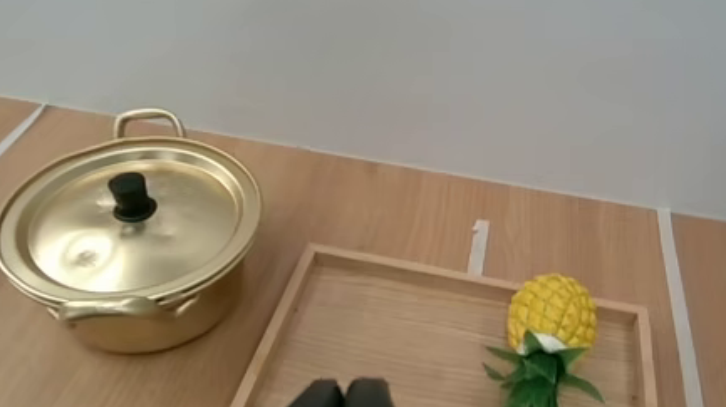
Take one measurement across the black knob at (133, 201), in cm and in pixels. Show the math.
Actual span ≈ 3.2 cm
Opposite edges: (128, 173), (137, 221)
Span in pixels = √((137 - 128)² + (221 - 173)²) = 49 px
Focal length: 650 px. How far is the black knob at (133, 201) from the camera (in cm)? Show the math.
Depth = focal length · actual span / span in pixels = 650 · 3.2 / 49 = 42.4 cm
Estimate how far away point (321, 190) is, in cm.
58.7
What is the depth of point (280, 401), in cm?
41.3
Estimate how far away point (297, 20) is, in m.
0.541
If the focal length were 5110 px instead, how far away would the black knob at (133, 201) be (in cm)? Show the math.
Depth = focal length · actual span / span in pixels = 5110 · 3.2 / 49 = 333.7 cm
